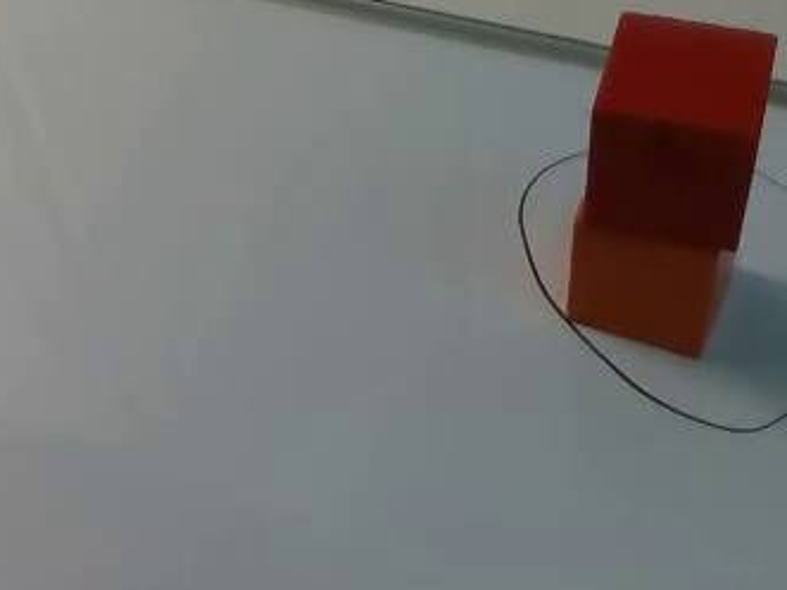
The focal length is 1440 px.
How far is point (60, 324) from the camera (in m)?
0.512
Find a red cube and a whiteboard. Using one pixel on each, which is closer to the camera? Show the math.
Red cube: at (678, 113), depth: about 42.5 cm
Whiteboard: at (181, 391), depth: about 49.2 cm
Depths: 42.5 < 49.2
Answer: red cube
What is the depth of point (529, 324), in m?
0.511
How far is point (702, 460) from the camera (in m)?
0.473
